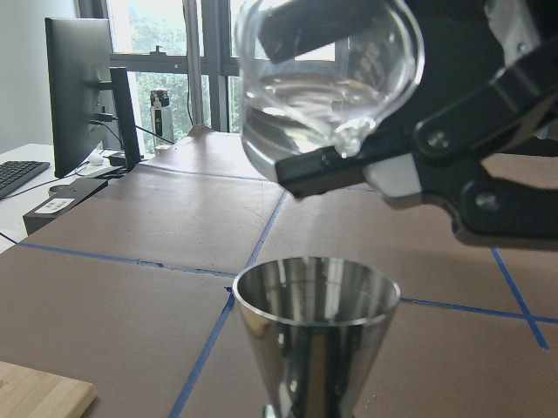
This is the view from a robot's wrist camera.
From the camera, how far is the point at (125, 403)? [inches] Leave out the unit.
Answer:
16.1
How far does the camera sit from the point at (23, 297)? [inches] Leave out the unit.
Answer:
22.0
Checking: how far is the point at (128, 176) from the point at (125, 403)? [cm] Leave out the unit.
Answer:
67.3
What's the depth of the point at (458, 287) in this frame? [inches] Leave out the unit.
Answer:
23.7
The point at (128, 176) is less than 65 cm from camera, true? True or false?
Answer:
False
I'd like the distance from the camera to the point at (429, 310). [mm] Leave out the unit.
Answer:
552
